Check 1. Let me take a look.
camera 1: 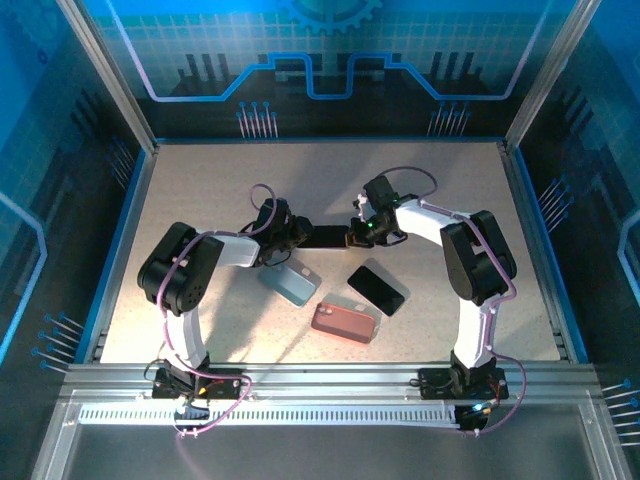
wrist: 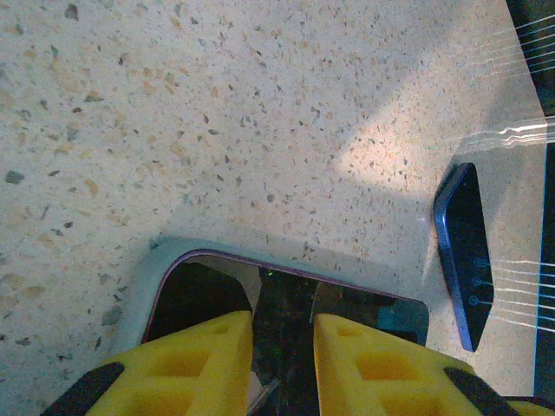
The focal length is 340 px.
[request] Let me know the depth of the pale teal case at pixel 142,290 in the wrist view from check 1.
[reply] 3.3 in
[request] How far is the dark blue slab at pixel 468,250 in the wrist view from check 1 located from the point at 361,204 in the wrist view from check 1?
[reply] 5.5 in
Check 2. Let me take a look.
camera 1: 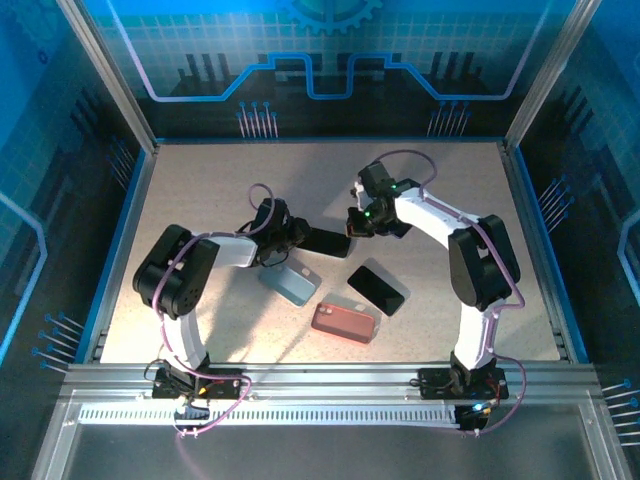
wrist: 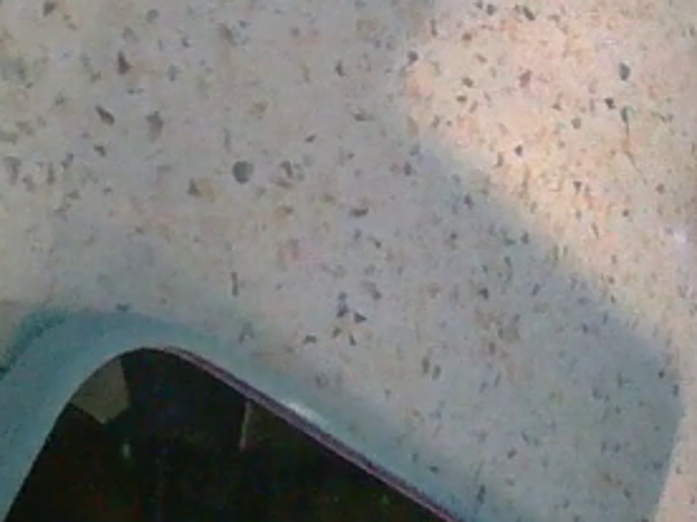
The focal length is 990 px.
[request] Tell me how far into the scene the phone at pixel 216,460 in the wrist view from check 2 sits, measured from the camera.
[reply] 4.3 in
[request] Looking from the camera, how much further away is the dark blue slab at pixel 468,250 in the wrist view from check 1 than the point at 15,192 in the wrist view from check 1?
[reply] 7.2 in
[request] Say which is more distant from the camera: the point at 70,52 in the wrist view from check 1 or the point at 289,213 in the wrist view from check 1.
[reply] The point at 289,213 in the wrist view from check 1
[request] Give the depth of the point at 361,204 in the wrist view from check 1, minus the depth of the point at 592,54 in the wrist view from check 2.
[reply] -1.4 in
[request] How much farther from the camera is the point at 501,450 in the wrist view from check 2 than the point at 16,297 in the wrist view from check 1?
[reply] 4.2 in
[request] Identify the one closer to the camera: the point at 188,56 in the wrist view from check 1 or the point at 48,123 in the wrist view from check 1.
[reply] The point at 48,123 in the wrist view from check 1
